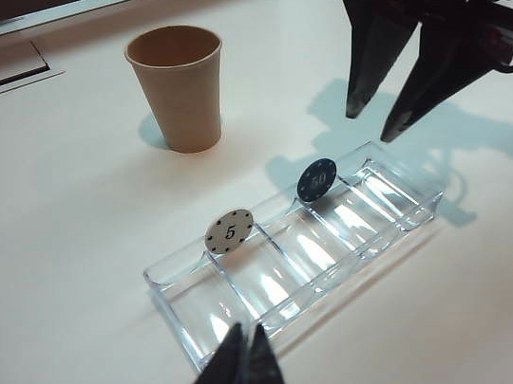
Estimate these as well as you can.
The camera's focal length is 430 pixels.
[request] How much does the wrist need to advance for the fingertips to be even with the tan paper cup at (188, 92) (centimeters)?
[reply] About 26.5 centimeters along the axis.
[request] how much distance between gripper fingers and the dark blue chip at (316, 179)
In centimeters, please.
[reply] Something like 23.9 centimeters.
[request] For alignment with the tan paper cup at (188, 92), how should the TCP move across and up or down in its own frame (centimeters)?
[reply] In the gripper frame, pointing the fingers straight at the tan paper cup at (188, 92) calls for a shift of 7.3 centimeters left and 3.4 centimeters down.
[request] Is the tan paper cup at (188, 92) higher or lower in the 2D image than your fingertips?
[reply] The tan paper cup at (188, 92) is higher in the 2D image.
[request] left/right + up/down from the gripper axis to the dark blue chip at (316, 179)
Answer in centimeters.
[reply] It's 2.9 centimeters right and 8.8 centimeters down in the gripper's frame.
